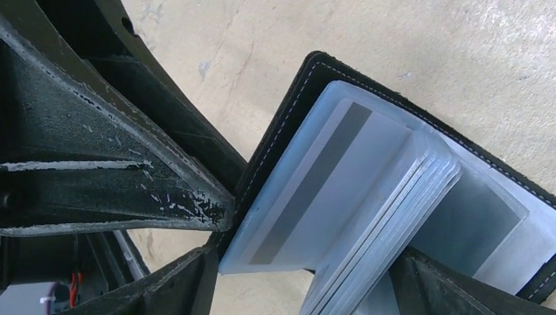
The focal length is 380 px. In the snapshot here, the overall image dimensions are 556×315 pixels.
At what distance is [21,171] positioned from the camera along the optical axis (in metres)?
0.132

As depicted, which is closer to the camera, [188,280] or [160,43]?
[188,280]

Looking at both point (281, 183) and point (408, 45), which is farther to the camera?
point (408, 45)

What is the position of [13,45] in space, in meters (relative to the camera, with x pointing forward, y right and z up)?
(0.107, -0.070, 0.030)

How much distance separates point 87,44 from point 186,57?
8.24 inches

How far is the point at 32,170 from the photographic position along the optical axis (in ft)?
0.432

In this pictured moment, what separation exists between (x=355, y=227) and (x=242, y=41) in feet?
0.660

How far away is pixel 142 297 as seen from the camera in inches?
3.60

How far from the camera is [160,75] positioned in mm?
154

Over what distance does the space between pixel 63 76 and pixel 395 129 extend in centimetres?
10.4

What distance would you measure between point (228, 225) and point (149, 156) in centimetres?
3.5

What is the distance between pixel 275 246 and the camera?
146mm

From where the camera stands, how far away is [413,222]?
0.121 meters

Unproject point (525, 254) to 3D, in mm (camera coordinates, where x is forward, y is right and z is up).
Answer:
(138, 96, -37)

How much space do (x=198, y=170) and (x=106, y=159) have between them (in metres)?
0.029

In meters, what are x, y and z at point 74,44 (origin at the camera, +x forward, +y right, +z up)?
(0.148, -0.076, 0.042)

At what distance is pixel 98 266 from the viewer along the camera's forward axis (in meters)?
0.390

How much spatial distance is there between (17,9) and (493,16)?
0.176 meters

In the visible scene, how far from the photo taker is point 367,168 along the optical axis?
136 millimetres

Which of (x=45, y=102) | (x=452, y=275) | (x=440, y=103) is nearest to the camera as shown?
(x=452, y=275)

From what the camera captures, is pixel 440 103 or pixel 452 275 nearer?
pixel 452 275

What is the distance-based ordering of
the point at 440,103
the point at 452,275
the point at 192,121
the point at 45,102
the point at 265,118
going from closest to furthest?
the point at 452,275, the point at 45,102, the point at 192,121, the point at 440,103, the point at 265,118

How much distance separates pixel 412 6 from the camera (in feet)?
0.633
